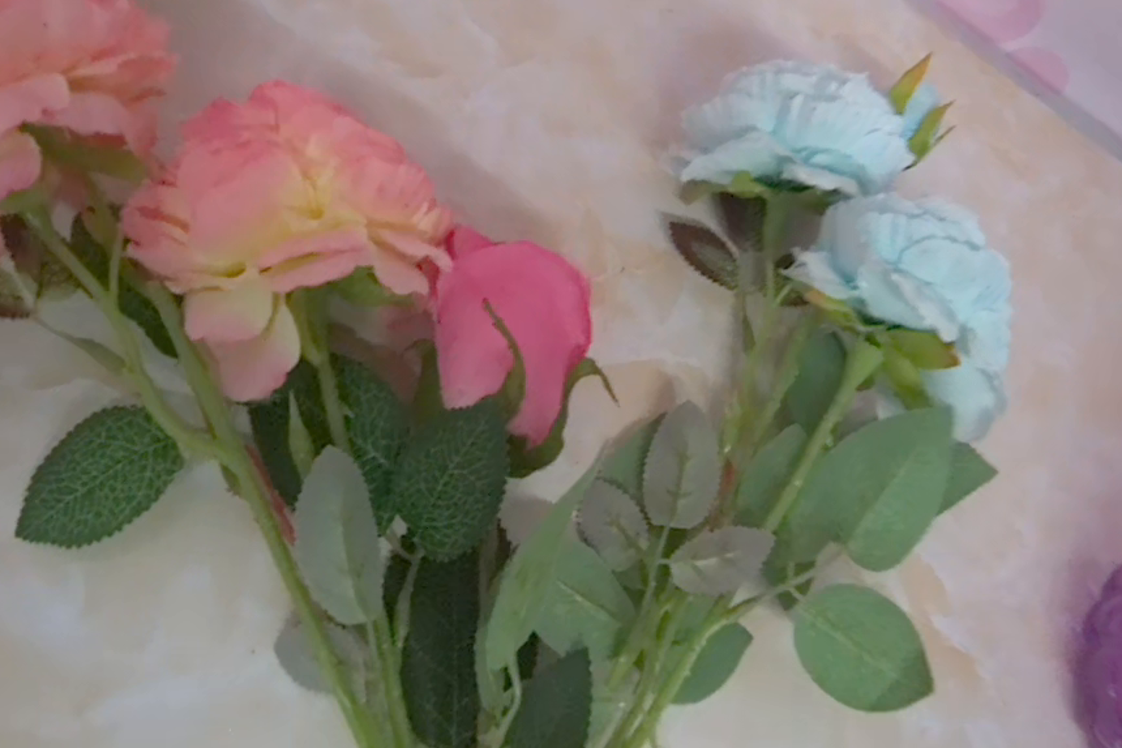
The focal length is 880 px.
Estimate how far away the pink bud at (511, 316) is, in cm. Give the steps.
Actual span ≈ 4.0 cm
Edges: (482, 399), (536, 246)
Apparent span = √((536 − 482)² + (399 − 246)²) = 162 px
Distance from the camera = focal length × actual span ÷ apparent span = 880 × 4.0 ÷ 162 = 21.7 cm
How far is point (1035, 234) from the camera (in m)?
0.367
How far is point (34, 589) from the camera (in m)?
0.205
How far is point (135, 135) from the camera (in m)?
0.190
